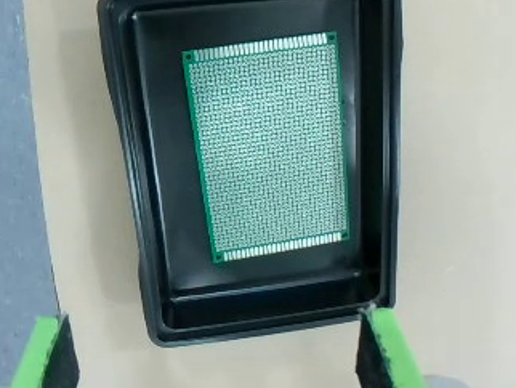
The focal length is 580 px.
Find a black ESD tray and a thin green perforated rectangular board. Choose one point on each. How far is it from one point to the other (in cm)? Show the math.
Black ESD tray: at (196, 300), depth ~ 31.9 cm
Thin green perforated rectangular board: at (265, 97), depth ~ 29.1 cm
Offset in the image plane ~ 11.8 cm
Depth offset = 31.9 - 29.1 = 2.8 cm
Distance = sqrt(offset in the image plane**2 + depth offset**2) = sqrt(11.8**2 + 2.8**2) = 12.1 cm
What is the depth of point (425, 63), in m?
0.299
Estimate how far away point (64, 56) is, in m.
0.278
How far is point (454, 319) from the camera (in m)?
0.356
